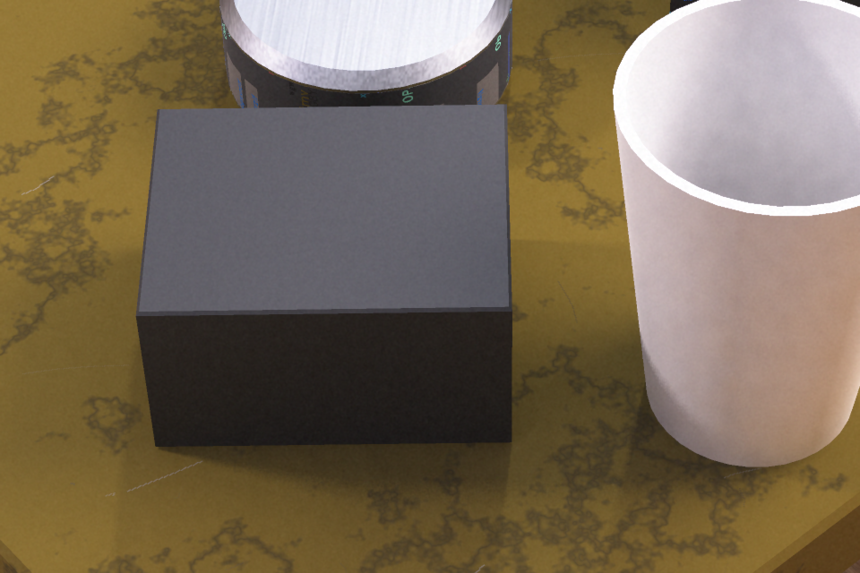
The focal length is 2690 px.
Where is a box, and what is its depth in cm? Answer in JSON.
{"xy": [328, 277], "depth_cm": 67.4}
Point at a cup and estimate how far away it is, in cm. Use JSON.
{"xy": [735, 267], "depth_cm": 63.0}
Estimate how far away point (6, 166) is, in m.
0.78
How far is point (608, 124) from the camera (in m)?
0.79
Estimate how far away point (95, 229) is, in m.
0.76
